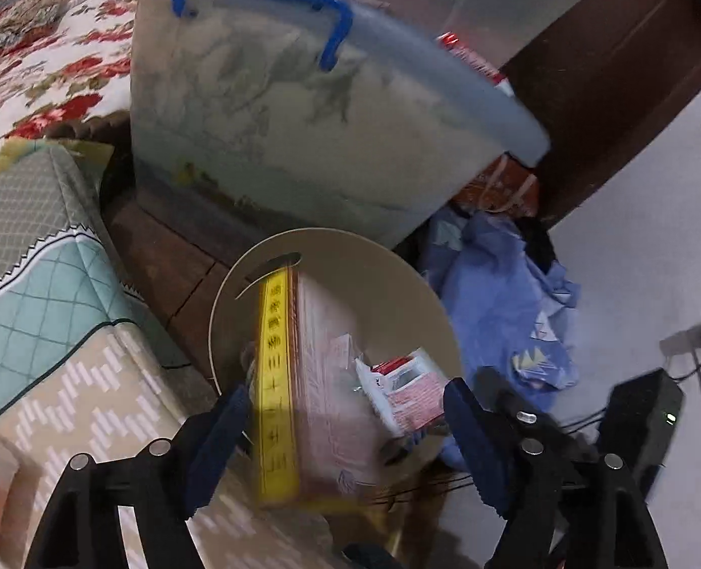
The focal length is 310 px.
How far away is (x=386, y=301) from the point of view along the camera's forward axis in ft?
1.023

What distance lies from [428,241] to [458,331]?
0.701ft

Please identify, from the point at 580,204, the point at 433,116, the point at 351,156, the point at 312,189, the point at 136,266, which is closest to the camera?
the point at 433,116

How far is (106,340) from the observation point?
0.135m

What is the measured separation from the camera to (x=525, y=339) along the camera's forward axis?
22.71 inches

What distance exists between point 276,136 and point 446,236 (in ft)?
1.563

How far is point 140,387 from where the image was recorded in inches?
5.19

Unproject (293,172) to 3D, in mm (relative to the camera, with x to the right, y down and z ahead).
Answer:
(-52, -104, 270)

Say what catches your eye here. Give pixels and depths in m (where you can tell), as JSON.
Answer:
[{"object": "lidded plastic storage tub", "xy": [306, 135], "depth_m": 0.237}, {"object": "cardboard box", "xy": [316, 398]}, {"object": "beige wastebasket", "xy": [396, 267], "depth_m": 0.294}, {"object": "counter", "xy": [119, 388], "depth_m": 0.126}]

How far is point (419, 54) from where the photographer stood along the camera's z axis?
0.494ft

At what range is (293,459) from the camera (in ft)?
0.478

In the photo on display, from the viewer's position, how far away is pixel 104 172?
325mm

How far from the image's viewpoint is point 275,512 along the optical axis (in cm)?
13.1

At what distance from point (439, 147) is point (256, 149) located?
16.2cm

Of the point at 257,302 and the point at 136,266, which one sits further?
the point at 136,266

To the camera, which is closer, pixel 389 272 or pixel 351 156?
pixel 351 156

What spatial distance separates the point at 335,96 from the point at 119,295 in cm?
20.8

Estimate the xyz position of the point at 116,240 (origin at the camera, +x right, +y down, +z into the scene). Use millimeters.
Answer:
(-365, -76, 383)
